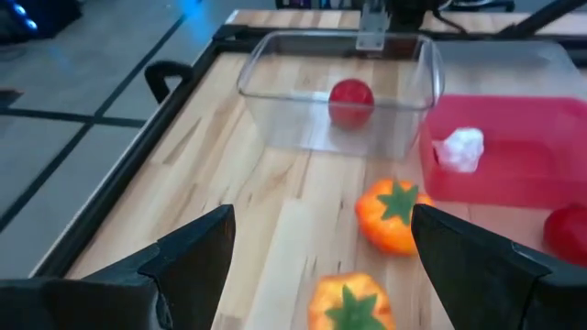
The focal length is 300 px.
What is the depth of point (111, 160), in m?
1.632
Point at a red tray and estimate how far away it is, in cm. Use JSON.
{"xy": [528, 163], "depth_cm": 37.7}
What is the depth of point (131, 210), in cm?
39.2
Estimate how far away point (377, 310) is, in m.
0.236
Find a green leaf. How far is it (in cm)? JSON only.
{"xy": [400, 201], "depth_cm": 29.4}
